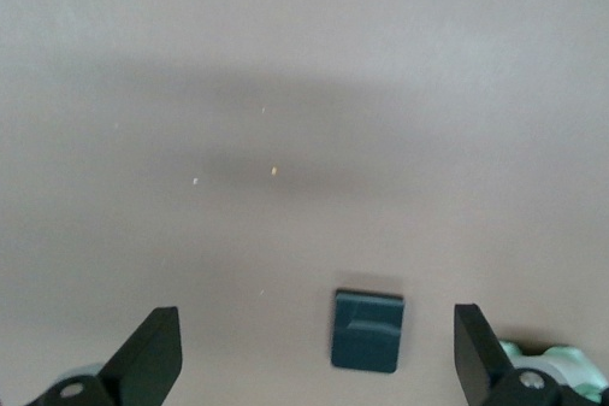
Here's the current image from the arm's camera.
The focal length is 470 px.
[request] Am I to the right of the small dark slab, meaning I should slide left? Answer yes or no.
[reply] No.
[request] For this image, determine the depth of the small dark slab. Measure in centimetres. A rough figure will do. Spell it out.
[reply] Forty-nine centimetres.
